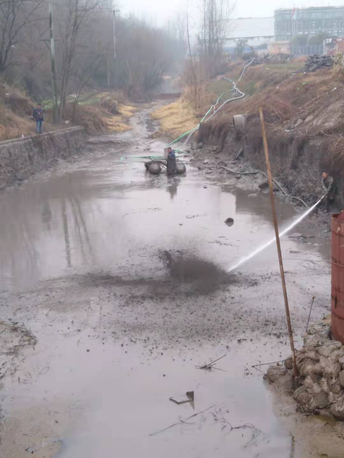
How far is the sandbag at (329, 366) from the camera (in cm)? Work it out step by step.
Edges: (320, 364), (341, 364)
Actual span ≈ 21.5 cm
Span in the image = 341 - 320 = 21 px
Focal length ≈ 510 px
Depth = focal length · actual span / span in the image = 510 · 21.5 / 21 = 522.1 cm
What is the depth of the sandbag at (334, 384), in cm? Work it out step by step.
Edges: (331, 376), (334, 394)
Actual span ≈ 18.1 cm
Span in the image = √((334 - 331)² + (394 - 376)²) = 18 px
Depth = focal length · actual span / span in the image = 510 · 18.1 / 18 = 512.8 cm
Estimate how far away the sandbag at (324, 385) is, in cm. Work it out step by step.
Edges: (322, 377), (328, 393)
Actual span ≈ 17.3 cm
Span in the image = √((328 - 322)² + (393 - 377)²) = 17 px
Depth = focal length · actual span / span in the image = 510 · 17.3 / 17 = 519.0 cm
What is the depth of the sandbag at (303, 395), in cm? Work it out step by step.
Edges: (296, 389), (307, 403)
Actual span ≈ 19.1 cm
Span in the image = √((307 - 296)² + (403 - 389)²) = 18 px
Depth = focal length · actual span / span in the image = 510 · 19.1 / 18 = 541.2 cm
